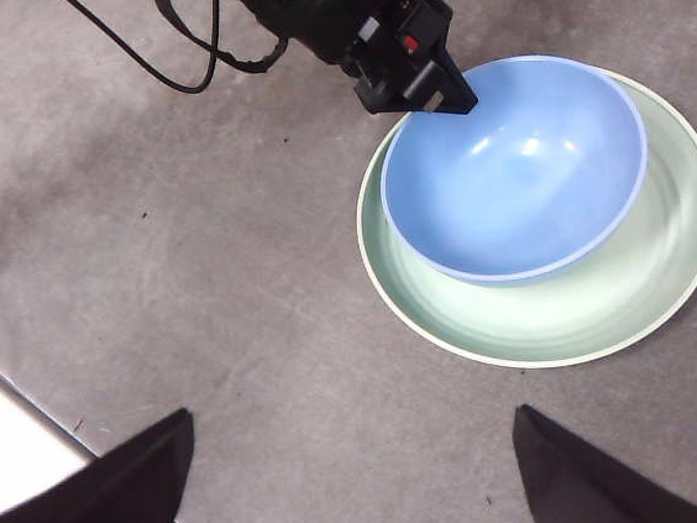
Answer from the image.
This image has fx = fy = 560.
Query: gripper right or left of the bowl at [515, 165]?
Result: left
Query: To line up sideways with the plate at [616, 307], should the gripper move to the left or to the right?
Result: right
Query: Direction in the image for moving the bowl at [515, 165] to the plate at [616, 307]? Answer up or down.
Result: down
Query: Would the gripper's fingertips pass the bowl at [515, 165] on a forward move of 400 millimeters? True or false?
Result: true
